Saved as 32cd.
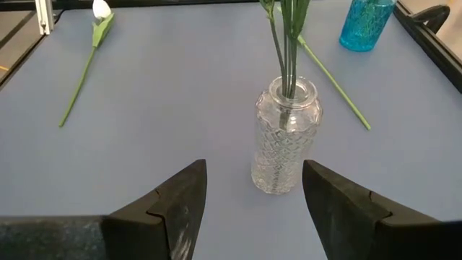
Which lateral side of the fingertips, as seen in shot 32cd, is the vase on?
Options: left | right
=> right
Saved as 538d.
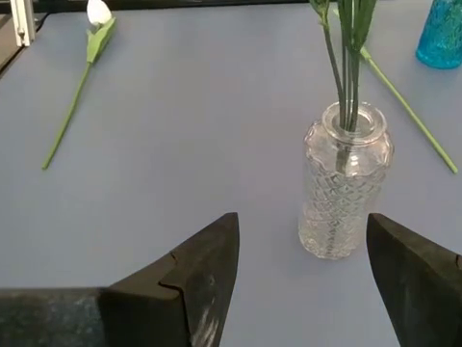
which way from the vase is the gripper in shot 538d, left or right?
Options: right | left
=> left
